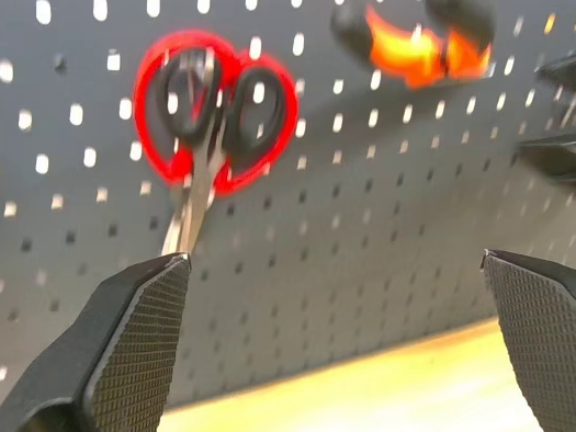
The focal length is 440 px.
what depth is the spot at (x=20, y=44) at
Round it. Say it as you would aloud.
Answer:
twenty centimetres
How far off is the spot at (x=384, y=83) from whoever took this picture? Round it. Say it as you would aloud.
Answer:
twenty-five centimetres
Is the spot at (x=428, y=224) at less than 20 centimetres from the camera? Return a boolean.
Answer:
false
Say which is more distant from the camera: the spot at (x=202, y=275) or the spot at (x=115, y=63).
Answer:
the spot at (x=202, y=275)
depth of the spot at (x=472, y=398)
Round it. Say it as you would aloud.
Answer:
thirty-four centimetres
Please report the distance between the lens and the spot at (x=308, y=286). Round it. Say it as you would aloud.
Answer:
thirty-three centimetres
